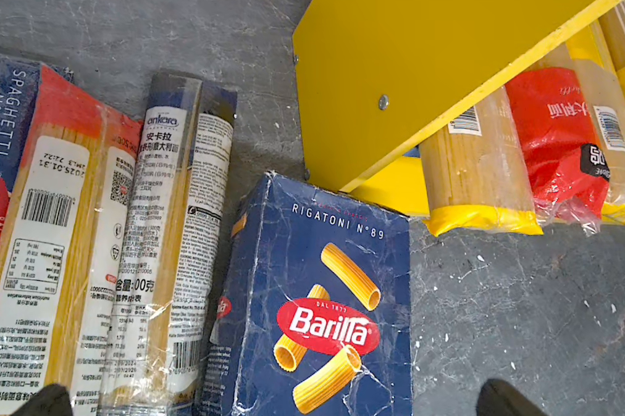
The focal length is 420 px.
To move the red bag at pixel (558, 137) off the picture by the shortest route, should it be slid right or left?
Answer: Right.
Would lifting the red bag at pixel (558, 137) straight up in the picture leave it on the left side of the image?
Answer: No.
